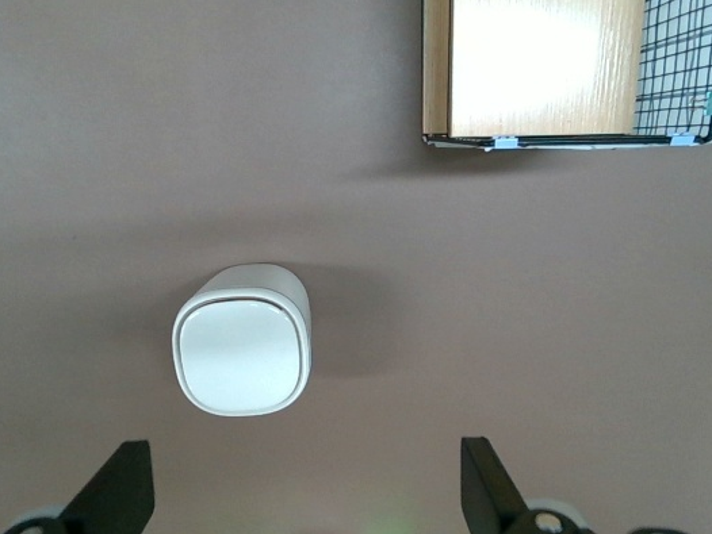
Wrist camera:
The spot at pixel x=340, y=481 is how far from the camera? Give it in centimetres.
The spot at pixel x=340, y=481 sits about 70.1 centimetres away.
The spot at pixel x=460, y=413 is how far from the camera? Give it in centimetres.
The spot at pixel x=460, y=413 sits about 68.1 centimetres away.
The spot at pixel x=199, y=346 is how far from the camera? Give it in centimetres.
The spot at pixel x=199, y=346 sits about 50.5 centimetres away.
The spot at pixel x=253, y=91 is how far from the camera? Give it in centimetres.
The spot at pixel x=253, y=91 sits about 57.9 centimetres away.
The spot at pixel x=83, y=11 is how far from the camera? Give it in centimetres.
The spot at pixel x=83, y=11 sits about 55.4 centimetres away.
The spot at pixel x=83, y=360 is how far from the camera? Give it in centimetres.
The spot at pixel x=83, y=360 sits about 65.0 centimetres away.
